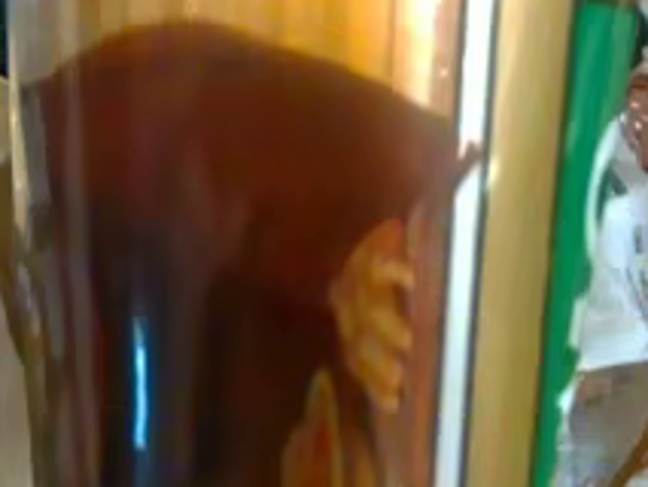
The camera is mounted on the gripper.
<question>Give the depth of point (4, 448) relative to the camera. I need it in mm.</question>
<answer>About 207 millimeters from the camera.</answer>
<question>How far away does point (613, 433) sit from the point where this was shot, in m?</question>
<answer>I'd estimate 0.199 meters.</answer>
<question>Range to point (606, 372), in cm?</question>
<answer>Close to 19.1 centimeters.</answer>
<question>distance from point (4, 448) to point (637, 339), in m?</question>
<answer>Close to 0.129 meters.</answer>
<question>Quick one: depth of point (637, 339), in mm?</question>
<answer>It's about 188 millimeters away.</answer>
